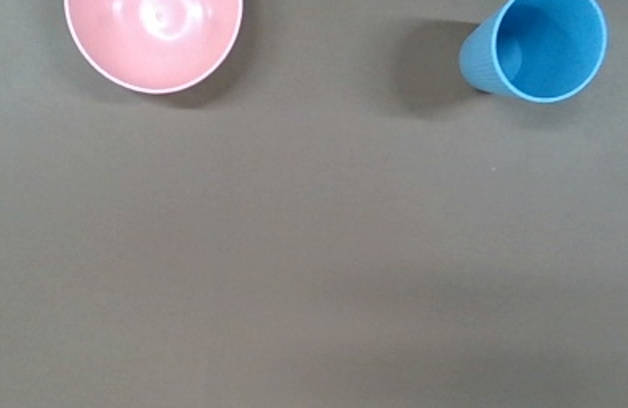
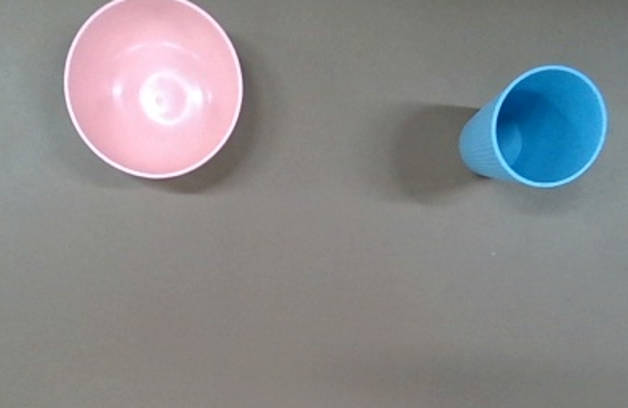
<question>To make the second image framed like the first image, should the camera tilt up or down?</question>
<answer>down</answer>
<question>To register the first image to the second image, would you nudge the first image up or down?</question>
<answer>down</answer>
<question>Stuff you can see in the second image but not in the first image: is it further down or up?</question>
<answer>up</answer>
